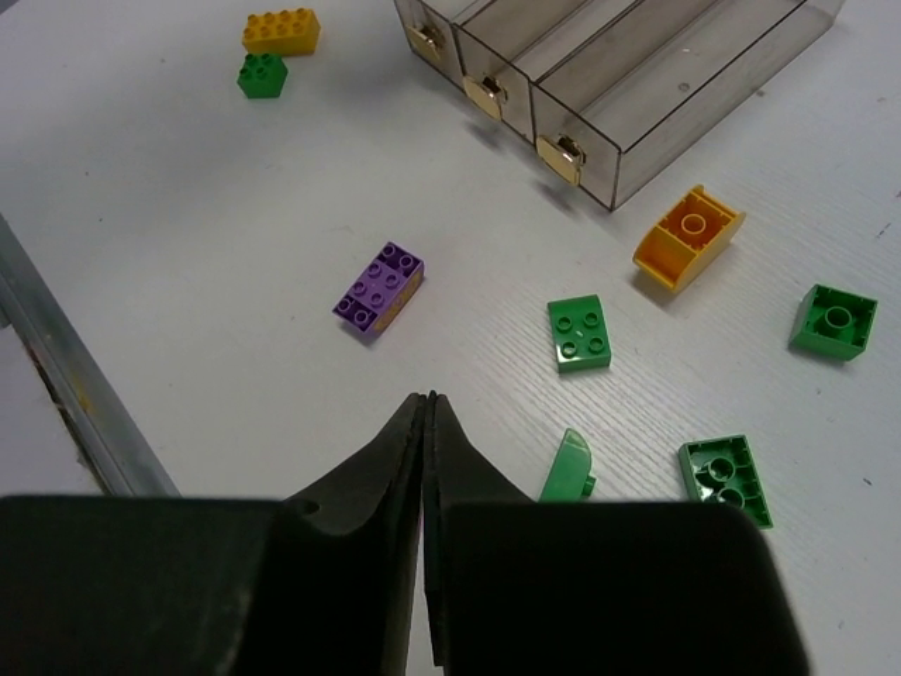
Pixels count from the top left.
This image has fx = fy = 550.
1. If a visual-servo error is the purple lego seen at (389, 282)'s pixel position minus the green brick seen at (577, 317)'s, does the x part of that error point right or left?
left
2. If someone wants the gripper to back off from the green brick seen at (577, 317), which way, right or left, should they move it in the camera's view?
left
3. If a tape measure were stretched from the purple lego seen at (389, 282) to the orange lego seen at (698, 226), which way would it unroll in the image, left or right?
right
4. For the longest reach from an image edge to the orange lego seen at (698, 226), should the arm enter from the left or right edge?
left
